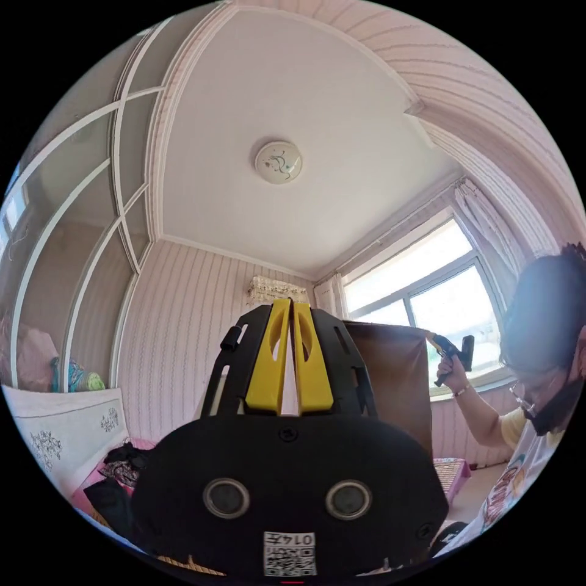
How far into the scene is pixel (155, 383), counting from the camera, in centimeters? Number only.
169.3
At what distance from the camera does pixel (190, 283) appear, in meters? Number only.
2.391
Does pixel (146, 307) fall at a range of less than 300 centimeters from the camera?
Yes
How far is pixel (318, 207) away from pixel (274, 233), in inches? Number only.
31.4
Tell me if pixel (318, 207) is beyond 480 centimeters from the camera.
No
